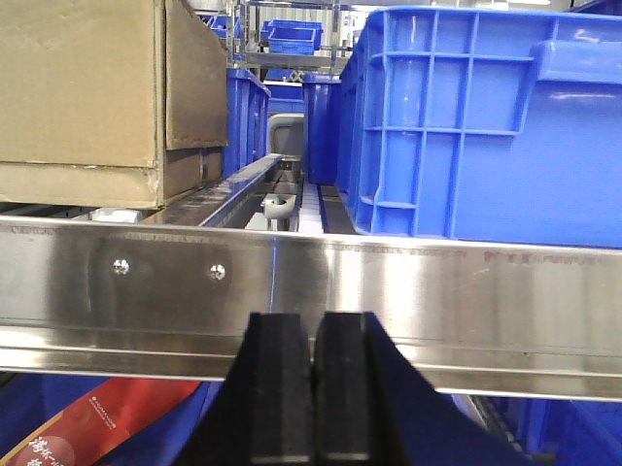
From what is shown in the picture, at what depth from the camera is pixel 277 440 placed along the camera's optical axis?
0.07 meters

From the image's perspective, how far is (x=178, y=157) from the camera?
1.614 ft

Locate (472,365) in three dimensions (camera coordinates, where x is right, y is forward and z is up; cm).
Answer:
(9.6, 28.7, -8.8)

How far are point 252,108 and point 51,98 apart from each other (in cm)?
50.7

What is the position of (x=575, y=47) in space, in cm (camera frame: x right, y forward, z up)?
(16.6, 30.3, 10.7)

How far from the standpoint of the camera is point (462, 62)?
321 millimetres

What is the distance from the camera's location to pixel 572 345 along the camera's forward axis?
286 millimetres

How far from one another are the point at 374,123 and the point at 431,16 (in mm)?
81

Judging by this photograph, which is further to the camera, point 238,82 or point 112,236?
point 238,82

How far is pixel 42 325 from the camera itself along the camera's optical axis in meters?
0.28

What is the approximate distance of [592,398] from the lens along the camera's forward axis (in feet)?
0.97

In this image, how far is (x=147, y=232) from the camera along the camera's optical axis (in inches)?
10.86

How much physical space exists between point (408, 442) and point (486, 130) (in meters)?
0.29

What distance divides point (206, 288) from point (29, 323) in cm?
10.6

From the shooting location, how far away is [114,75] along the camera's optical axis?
420 mm

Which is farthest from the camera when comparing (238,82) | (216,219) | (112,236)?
(238,82)

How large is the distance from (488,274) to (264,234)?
0.438ft

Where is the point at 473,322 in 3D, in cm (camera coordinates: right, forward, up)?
(9.6, 28.6, -6.3)

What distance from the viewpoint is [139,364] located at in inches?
11.48

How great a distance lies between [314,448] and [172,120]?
419mm

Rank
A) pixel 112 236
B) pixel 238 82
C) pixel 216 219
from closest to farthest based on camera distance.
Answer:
pixel 112 236 < pixel 216 219 < pixel 238 82

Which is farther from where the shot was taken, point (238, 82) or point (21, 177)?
point (238, 82)

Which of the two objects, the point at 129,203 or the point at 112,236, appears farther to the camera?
the point at 129,203
